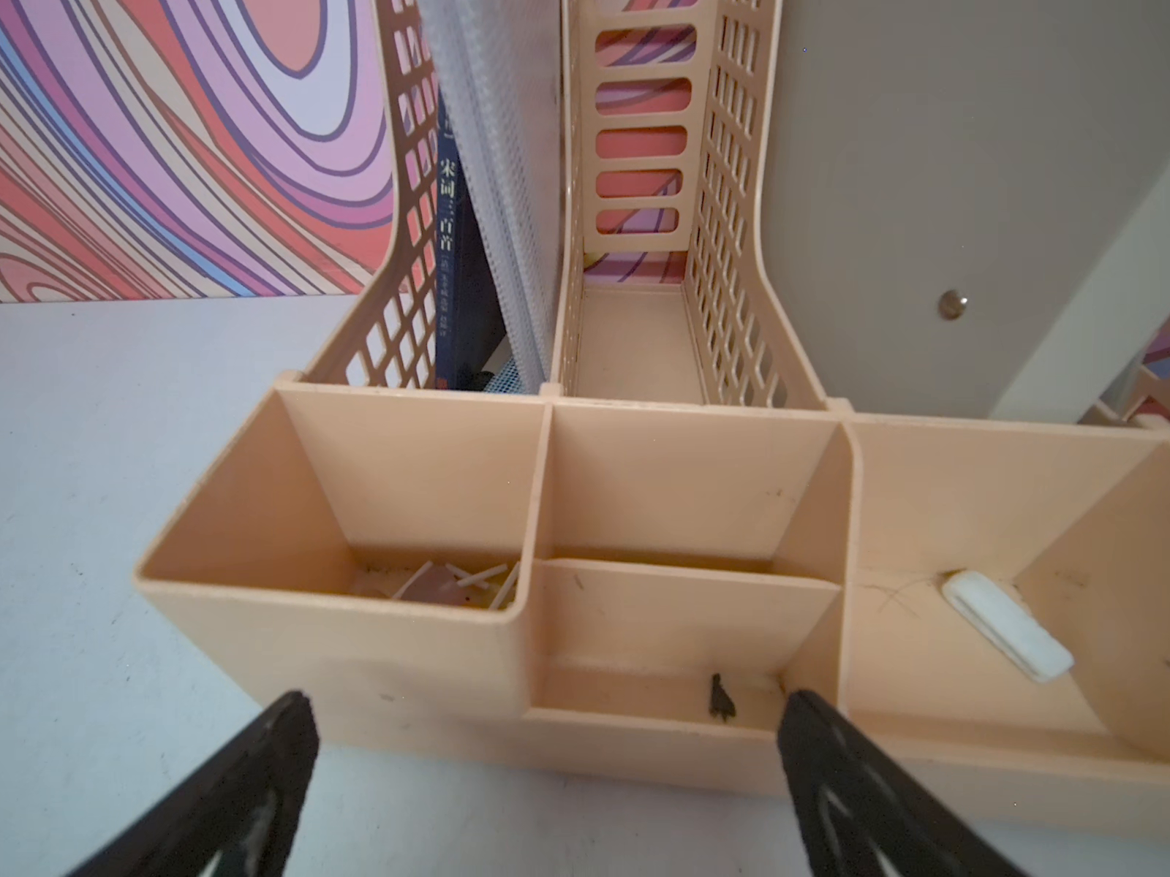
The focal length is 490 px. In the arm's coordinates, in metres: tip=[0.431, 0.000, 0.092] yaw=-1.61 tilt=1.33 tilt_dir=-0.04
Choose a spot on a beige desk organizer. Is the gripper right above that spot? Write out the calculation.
Beige desk organizer: pixel (407, 645)
Going straight down, the gripper lands at: (553, 835)
Error right in the picture ~ -0.033 m
Error up in the picture ~ 0.014 m
Picture right, in the arm's axes = (cos(yaw), sin(yaw)) = (cos(-1.61), sin(-1.61)) = (-0.039, -0.999)
Picture up, in the arm's axes = (-sin(yaw), cos(yaw)) = (0.999, -0.039)
Move = error right * picture right + error up * picture up = -0.033 * (-0.039, -0.999) + 0.014 * (0.999, -0.039) = (0.015, 0.032) m
Goal = tip + move = (0.431, 0.000) + (0.015, 0.032) = (0.446, 0.032) m
Length of the move = sqrt(0.015**2 + 0.032**2) = 0.035 m
Lined up (within 0.02 m)? 0.035 >= 0.02, so no
